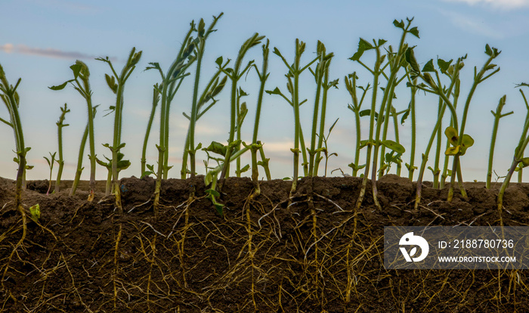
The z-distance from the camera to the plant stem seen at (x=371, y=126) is 83 centimetres.
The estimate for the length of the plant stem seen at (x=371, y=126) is 19 centimetres.
